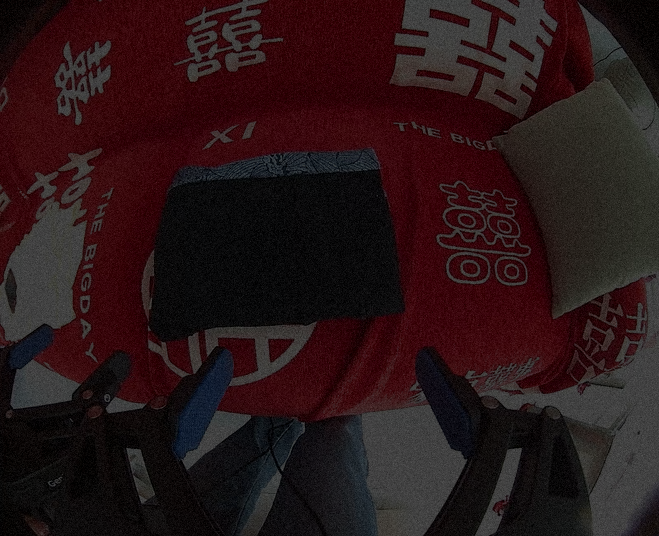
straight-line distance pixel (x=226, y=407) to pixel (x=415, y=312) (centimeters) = 29.2
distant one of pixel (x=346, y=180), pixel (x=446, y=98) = pixel (x=446, y=98)
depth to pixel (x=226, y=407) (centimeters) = 31.6
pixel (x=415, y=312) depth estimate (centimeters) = 29.8
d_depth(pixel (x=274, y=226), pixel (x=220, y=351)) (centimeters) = 14.5
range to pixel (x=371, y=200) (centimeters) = 25.4
